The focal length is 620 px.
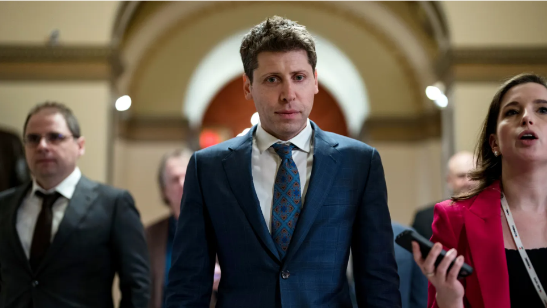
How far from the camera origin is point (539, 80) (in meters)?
2.53

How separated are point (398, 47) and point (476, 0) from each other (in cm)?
284

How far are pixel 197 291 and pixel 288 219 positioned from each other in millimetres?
439

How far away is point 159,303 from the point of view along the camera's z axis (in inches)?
157

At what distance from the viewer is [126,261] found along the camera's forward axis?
11.0 ft

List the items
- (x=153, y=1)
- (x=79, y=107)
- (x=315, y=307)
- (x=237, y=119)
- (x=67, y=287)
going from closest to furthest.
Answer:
1. (x=315, y=307)
2. (x=67, y=287)
3. (x=79, y=107)
4. (x=153, y=1)
5. (x=237, y=119)

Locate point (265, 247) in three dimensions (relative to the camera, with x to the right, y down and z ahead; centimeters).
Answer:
(-3, 33, 221)

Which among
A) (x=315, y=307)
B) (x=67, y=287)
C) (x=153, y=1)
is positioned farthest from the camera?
(x=153, y=1)

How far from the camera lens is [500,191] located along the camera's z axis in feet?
8.14

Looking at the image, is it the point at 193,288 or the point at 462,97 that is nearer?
the point at 193,288

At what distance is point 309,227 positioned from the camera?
220 cm

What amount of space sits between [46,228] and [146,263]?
1.86 feet

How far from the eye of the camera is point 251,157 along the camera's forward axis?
7.82 ft

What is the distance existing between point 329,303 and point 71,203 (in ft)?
5.83

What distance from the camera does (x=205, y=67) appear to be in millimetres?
11055

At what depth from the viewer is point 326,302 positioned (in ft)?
7.18

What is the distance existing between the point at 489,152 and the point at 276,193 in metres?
1.00

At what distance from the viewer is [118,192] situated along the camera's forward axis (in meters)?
3.54

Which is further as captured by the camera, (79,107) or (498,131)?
(79,107)

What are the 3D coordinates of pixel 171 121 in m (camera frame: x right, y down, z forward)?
(-1.69, -0.53, 10.28)

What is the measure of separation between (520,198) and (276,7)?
8550 mm

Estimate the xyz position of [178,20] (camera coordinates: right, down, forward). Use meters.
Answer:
(-1.58, -2.23, 10.31)

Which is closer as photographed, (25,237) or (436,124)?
(25,237)
